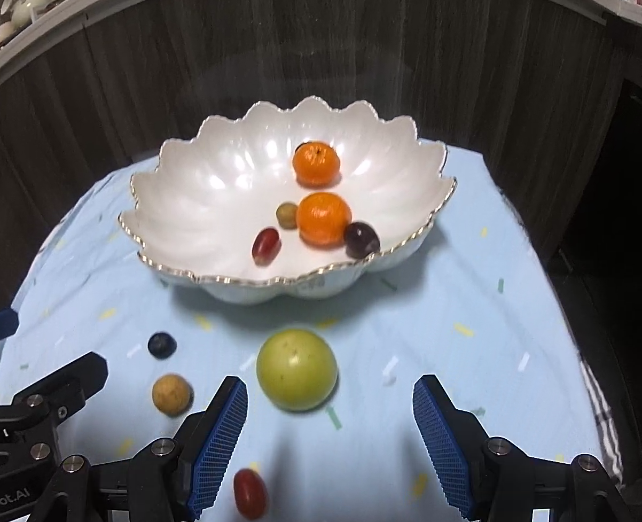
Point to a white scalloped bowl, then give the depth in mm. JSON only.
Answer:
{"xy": [196, 204], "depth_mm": 322}

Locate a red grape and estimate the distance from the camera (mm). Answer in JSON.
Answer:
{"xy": [250, 493], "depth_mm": 142}

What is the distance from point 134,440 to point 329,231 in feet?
0.699

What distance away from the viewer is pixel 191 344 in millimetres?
225

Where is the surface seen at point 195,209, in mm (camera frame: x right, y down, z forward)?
(-128, -54, 319)

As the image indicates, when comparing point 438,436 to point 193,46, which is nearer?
point 438,436

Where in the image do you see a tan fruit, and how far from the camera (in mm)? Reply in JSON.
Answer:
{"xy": [172, 394], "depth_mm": 180}

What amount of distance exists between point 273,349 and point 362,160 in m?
0.241

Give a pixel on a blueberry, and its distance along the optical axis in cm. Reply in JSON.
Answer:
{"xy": [162, 344], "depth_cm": 21.6}

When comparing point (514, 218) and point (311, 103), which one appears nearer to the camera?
point (514, 218)

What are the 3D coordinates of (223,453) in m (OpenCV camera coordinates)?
(-0.030, 0.058, 0.085)

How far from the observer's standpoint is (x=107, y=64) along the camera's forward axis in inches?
17.07

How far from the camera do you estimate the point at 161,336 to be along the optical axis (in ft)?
0.720

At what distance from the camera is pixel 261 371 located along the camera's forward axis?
0.176 m

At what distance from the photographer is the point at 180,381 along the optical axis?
7.48 inches

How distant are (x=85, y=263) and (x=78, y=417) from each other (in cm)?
17.7

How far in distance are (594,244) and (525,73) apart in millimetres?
388

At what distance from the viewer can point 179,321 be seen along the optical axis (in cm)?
23.9

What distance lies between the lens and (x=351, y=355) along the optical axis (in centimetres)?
21.1

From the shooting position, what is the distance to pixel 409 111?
53.3 cm

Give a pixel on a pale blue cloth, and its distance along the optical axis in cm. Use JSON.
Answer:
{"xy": [458, 301], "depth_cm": 23.3}

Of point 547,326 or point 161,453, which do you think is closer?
point 161,453

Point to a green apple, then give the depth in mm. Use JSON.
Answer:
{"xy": [297, 369], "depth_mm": 168}
